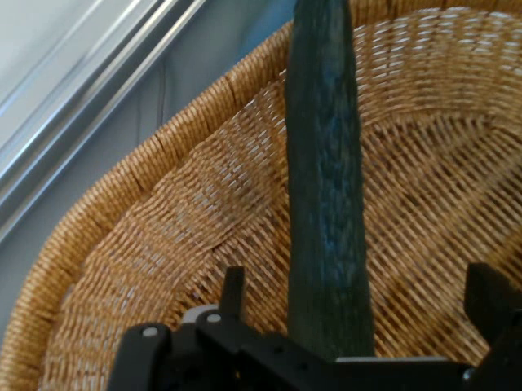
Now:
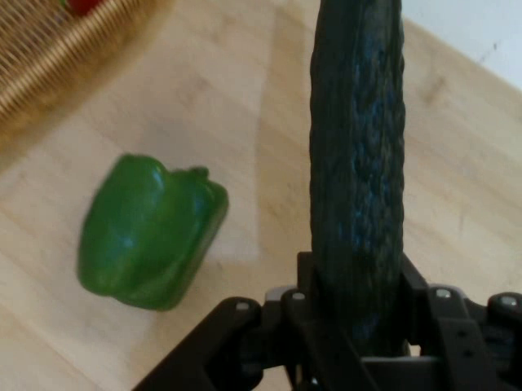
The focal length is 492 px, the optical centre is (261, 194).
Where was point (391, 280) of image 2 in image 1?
moved
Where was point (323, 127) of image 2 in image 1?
moved
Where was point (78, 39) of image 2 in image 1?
out of view
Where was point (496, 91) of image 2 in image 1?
out of view
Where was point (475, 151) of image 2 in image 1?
out of view
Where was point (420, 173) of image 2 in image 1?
out of view
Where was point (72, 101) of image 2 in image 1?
out of view
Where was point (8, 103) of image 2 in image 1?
out of view
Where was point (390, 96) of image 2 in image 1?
moved
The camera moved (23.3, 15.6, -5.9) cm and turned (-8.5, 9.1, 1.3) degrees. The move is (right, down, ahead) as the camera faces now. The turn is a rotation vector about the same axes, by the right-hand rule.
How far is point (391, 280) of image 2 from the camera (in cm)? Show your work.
Same point in image 1: it moved, so can't triangulate
Estimated depth ≈ 14.8 cm
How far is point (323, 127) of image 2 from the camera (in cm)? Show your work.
Same point in image 1: it moved, so can't triangulate
Estimated depth ≈ 14.8 cm
